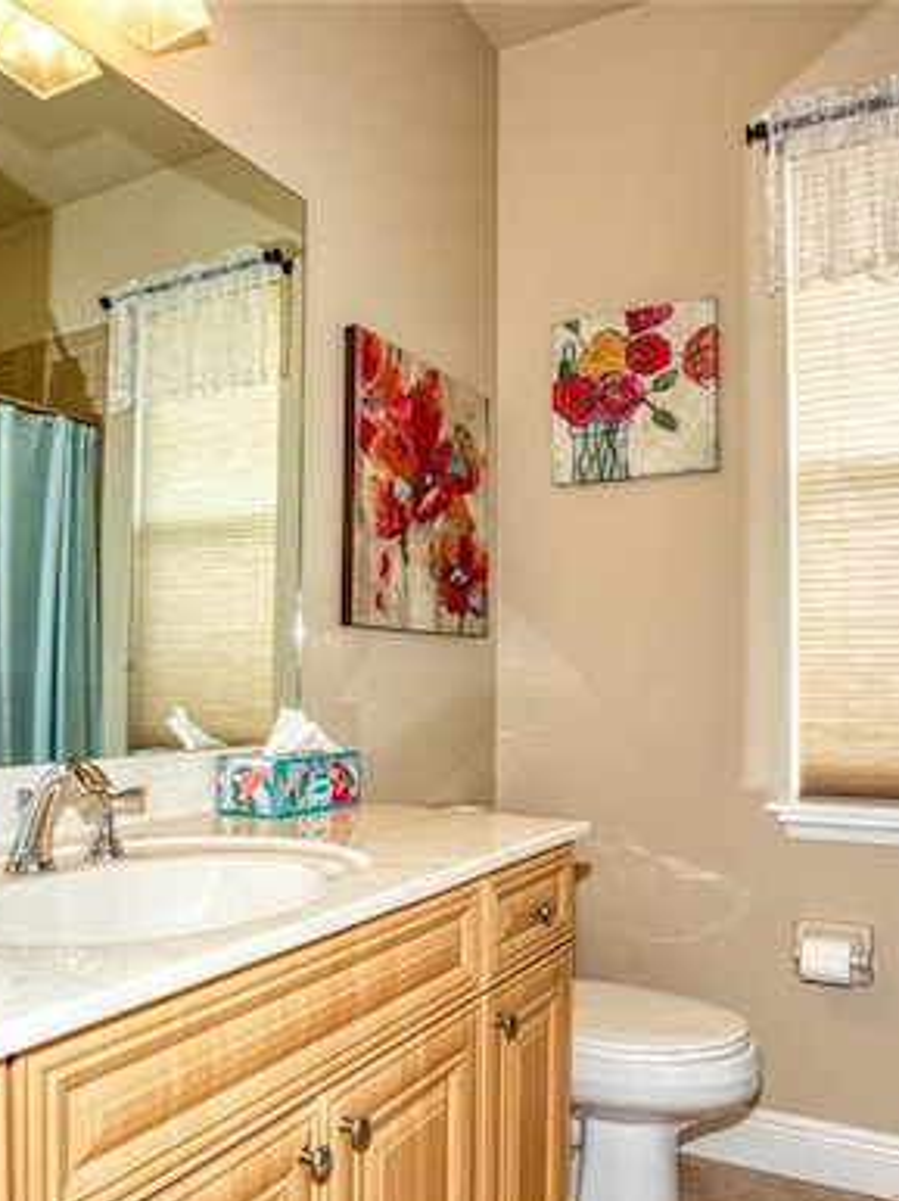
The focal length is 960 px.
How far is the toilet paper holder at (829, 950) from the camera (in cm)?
207.2
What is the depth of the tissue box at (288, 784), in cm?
156.1
